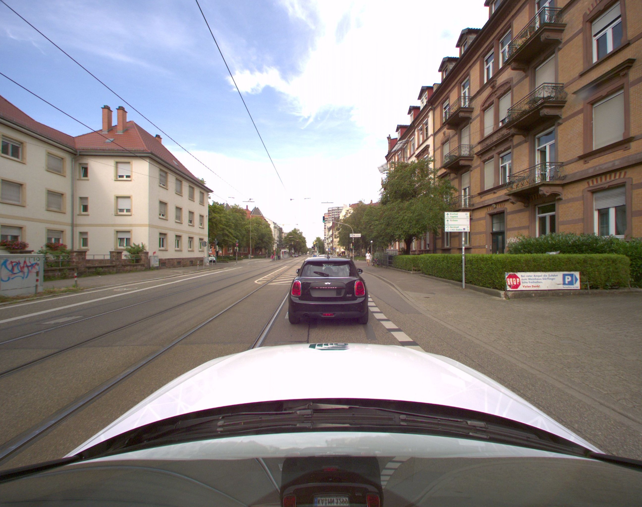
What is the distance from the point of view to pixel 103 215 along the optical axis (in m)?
20.9

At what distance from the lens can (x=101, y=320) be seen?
5615 mm

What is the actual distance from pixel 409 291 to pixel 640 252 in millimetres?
7669

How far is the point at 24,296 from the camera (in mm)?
8580

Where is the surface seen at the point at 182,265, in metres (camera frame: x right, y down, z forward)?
(-15.87, 1.48, 26.65)

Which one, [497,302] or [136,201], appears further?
[136,201]

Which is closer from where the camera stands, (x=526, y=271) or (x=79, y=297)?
(x=526, y=271)

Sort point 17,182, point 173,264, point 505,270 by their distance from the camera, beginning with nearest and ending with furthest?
point 505,270 → point 17,182 → point 173,264

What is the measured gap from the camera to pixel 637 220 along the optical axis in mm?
8657

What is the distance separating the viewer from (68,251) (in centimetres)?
1688

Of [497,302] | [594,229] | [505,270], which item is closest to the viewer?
[497,302]

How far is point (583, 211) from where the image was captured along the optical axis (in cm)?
1034

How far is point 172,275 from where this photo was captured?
1786 centimetres

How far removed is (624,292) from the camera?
24.7 feet

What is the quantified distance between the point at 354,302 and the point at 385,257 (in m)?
19.2

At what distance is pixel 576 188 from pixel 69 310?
62.9 ft

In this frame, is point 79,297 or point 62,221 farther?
point 62,221

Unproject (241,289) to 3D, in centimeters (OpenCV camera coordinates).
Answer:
(-364, 161, 1045)

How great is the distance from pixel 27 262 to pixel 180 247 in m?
18.2

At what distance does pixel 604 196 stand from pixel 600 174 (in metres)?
0.90

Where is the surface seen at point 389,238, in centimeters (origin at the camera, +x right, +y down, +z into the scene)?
(486, -104, 1811)

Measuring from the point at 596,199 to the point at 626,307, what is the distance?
266 inches

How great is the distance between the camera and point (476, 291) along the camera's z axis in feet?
28.3
